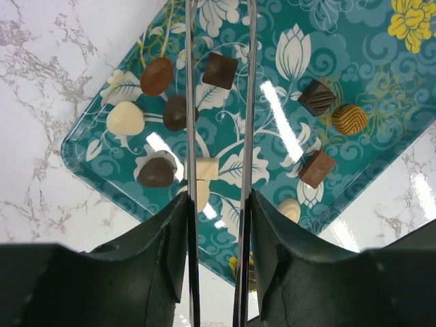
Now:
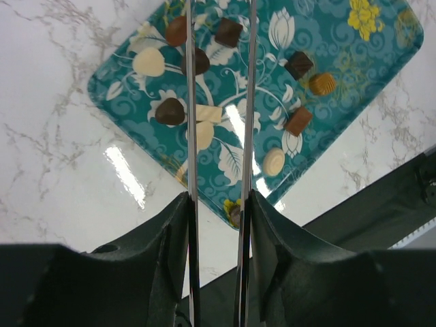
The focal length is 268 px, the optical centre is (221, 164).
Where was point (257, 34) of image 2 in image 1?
[260, 64]
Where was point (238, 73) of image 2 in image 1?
[237, 115]
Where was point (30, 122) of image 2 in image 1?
[11, 189]
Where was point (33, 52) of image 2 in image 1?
[1, 116]
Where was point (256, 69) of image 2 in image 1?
[260, 108]
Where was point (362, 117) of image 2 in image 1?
[405, 153]
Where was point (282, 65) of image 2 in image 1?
[295, 100]
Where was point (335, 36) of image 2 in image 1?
[369, 53]
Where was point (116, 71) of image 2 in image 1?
[92, 128]
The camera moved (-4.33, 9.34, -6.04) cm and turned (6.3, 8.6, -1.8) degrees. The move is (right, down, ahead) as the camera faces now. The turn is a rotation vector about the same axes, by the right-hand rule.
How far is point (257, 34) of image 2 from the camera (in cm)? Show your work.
Match in image 1: (260, 64)
Lens distortion: small
Without the rotation = (260, 64) rotated by (-6.3, -8.6, 1.8) degrees = (221, 98)
Parallax in y = 98 - 34 = 64 px
Pixels from centre = 98 - 164 = -66 px
Depth = (focal length · move down - pixels from centre · move ahead) / parallax = (268 · 9.34 - (-66) · (-6.04)) / 64 = (2503.12 - 398.64) / 64 = 2104.48 / 64 = 32.9 cm
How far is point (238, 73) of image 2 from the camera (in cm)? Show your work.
Match in image 1: (237, 115)
Lens distortion: small
Without the rotation = (237, 115) rotated by (-6.3, -8.6, 1.8) degrees = (198, 145)
Parallax in y = 145 - 73 = 72 px
Pixels from centre = 145 - 164 = -19 px
Depth = (focal length · move down - pixels from centre · move ahead) / parallax = (268 · 9.34 - (-19) · (-6.04)) / 72 = (2503.12 - 114.76) / 72 = 2388.36 / 72 = 33.2 cm
